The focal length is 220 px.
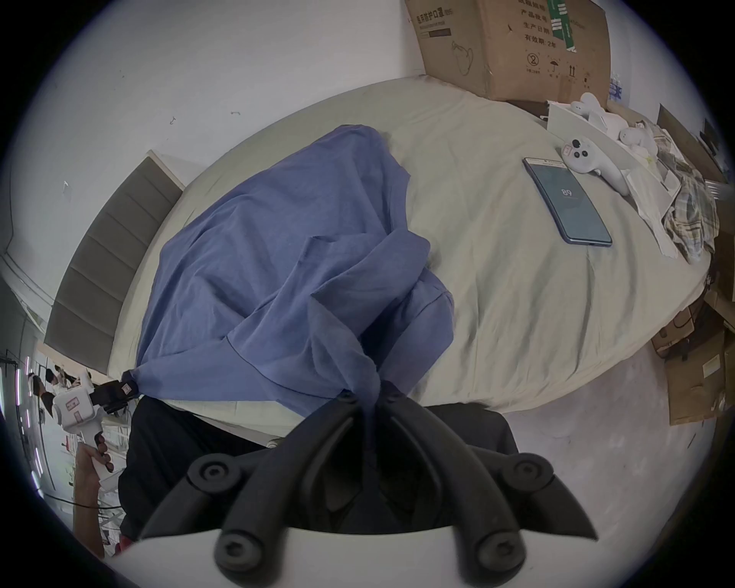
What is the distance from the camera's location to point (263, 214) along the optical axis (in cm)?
29.4

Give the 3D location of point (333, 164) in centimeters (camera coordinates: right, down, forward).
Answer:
(-5.2, -19.7, 28.9)

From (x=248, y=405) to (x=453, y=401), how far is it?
0.599 ft

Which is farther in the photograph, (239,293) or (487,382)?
(239,293)

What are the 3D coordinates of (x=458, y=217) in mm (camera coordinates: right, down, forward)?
(95, -80, 204)

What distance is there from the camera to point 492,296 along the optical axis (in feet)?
0.524

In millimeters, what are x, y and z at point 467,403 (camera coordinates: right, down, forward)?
(76, 82, 139)

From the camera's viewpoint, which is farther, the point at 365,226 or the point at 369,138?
the point at 369,138

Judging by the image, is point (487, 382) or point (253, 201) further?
point (253, 201)

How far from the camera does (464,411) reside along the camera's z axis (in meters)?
0.137

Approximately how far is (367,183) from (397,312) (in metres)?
0.179

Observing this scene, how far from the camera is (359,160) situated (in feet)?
0.897

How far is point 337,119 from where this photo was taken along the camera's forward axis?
46.1cm

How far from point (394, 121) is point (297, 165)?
224mm

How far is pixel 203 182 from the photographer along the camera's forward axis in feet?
2.205

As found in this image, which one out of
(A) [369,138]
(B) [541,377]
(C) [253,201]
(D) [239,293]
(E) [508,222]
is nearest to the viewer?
(B) [541,377]

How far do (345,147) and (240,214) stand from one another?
0.206 metres

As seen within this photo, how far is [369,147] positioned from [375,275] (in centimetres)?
24.5

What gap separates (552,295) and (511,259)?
0.050m

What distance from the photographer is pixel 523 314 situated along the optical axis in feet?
0.477

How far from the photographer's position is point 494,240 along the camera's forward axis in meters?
0.181

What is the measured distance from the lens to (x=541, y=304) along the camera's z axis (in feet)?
0.470

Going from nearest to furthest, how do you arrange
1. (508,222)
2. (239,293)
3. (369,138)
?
(508,222) → (239,293) → (369,138)
